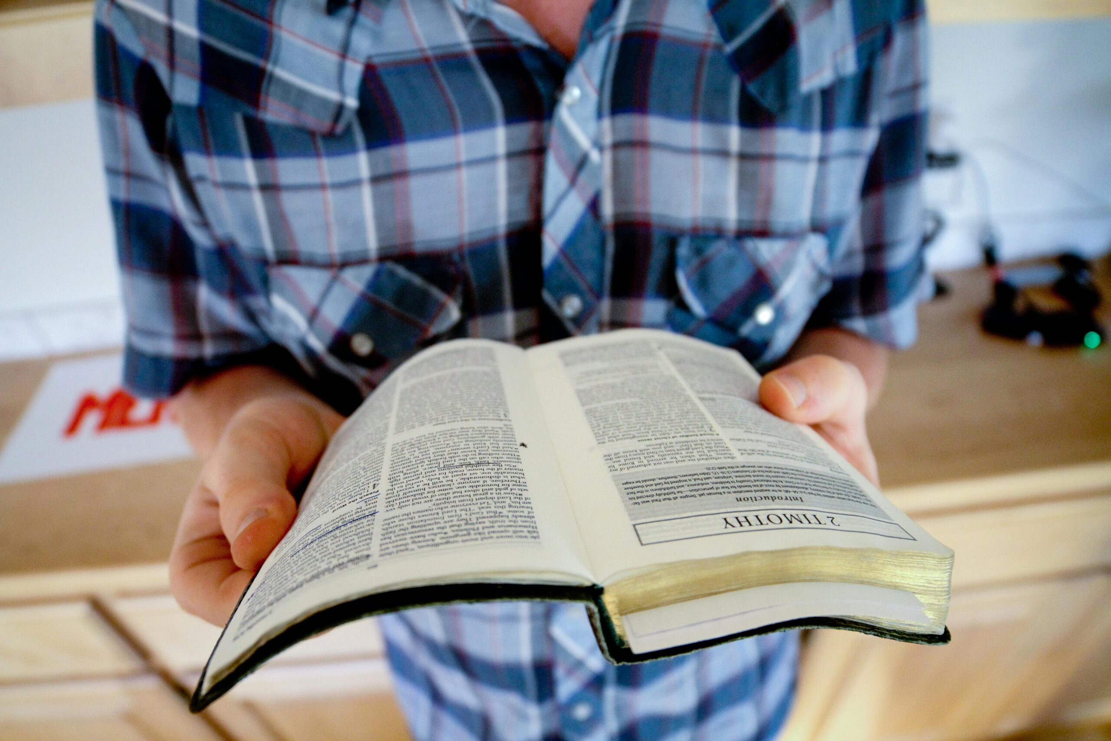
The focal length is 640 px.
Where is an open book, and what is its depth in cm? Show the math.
Position in the image: (591, 507)
Opposite edges: (302, 507), (952, 557)
Apparent span = sqrt((952 - 302)^2 + (557 - 507)^2) = 652 px
Actual span ≈ 26.0 cm
Distance from the camera = focal length * actual span / apparent span = 640 * 26.0 / 652 = 25.5 cm
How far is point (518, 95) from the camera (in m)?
0.386
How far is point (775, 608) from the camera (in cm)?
23.3
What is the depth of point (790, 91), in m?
0.381
